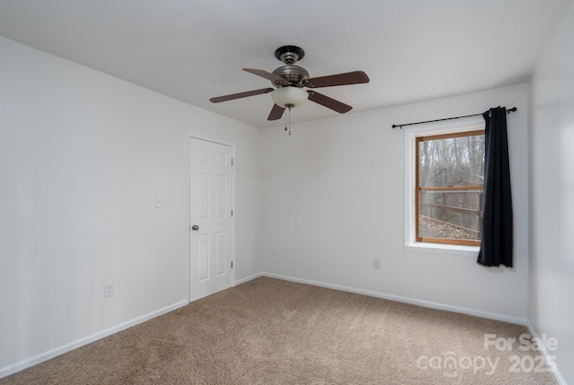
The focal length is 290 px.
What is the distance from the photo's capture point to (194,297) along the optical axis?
3.60m

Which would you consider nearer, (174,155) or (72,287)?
(72,287)

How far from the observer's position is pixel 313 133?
428cm

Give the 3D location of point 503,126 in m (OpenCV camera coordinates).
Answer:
(2.23, -0.67, 2.94)

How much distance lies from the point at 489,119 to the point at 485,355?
7.43 ft

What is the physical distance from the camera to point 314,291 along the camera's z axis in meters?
3.97

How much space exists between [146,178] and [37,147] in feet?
3.19

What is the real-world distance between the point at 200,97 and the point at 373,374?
10.5ft

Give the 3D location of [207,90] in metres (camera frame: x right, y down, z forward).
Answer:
(-0.87, -1.11, 3.09)

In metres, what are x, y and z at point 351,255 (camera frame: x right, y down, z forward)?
(0.89, 0.87, 3.95)

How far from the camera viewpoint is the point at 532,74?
106 inches

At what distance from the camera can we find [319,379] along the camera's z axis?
2076 mm

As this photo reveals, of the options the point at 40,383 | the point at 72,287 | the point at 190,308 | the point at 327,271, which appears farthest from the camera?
the point at 327,271

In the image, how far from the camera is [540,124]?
2470 mm

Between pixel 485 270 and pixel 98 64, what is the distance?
4.35 metres

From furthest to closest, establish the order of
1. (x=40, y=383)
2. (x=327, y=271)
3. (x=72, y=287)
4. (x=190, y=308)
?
1. (x=327, y=271)
2. (x=190, y=308)
3. (x=72, y=287)
4. (x=40, y=383)

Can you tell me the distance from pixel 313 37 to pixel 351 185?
2.25 m

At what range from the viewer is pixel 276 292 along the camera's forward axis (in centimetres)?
392

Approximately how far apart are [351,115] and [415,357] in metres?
2.90

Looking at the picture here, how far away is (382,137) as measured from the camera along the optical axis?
3.72 meters

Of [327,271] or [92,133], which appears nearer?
[92,133]

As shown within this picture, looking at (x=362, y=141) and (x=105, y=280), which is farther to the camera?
(x=362, y=141)

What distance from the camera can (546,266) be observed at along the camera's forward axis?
2276 millimetres
